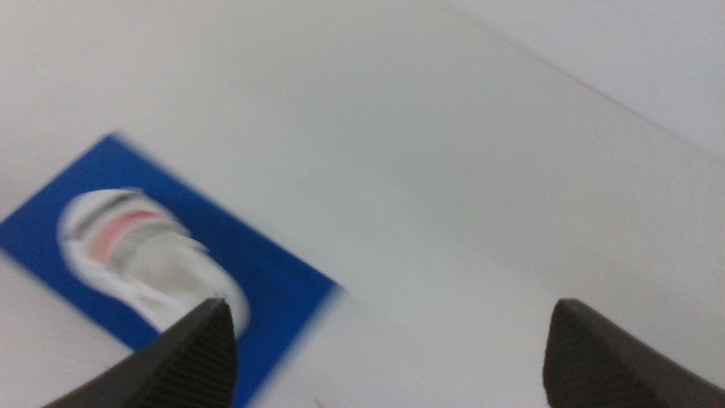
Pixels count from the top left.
- How far should you strafe to line up with the shoe near x=135, y=245? (in centimetres)
- left 14.4 cm
- After going 40 cm forward, am I still short of the shoe near x=135, y=245? Answer yes or no.
- no
